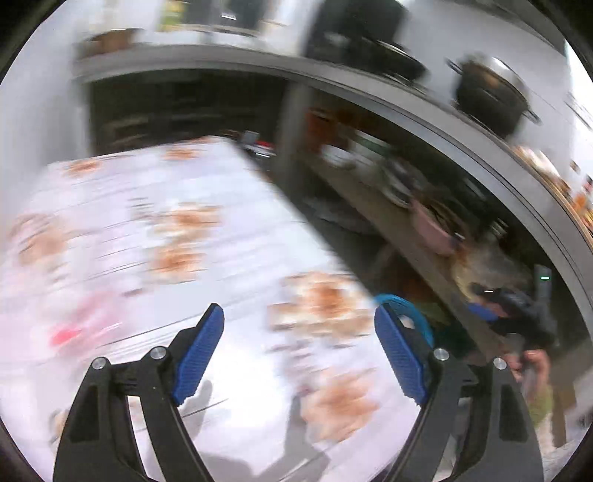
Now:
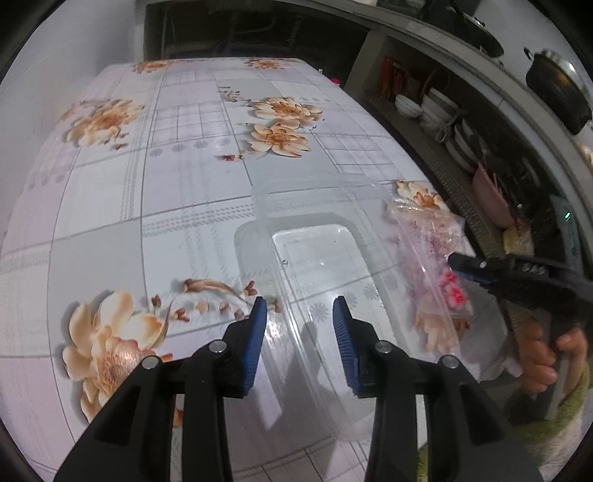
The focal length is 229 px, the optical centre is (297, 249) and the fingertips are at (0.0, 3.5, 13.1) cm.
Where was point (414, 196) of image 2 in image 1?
[307, 289]
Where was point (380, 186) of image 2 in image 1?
[264, 293]
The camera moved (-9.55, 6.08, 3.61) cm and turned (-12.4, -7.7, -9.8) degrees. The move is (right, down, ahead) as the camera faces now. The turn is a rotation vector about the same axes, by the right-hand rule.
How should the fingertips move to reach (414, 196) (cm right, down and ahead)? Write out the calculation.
In image 1: (307, 289)
Lens distortion: too large to triangulate
Estimated depth ≈ 25.3 cm
Right of the camera ≈ 14.6 cm
Down from the camera ≈ -6.6 cm
Offset = (right, down, depth) - fingertips = (14.6, -6.6, 25.3) - (0.0, 3.5, 13.1) = (14.6, -10.1, 12.2) cm
Would closing now pinch that exact spot? no
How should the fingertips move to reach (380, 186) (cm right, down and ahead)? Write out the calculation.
In image 1: (264, 293)
Lens distortion: too large to triangulate
Estimated depth ≈ 24.3 cm
Right of the camera ≈ 9.6 cm
Down from the camera ≈ -7.2 cm
Offset = (right, down, depth) - fingertips = (9.6, -7.2, 24.3) - (0.0, 3.5, 13.1) = (9.6, -10.7, 11.2) cm
Would closing now pinch that exact spot? no
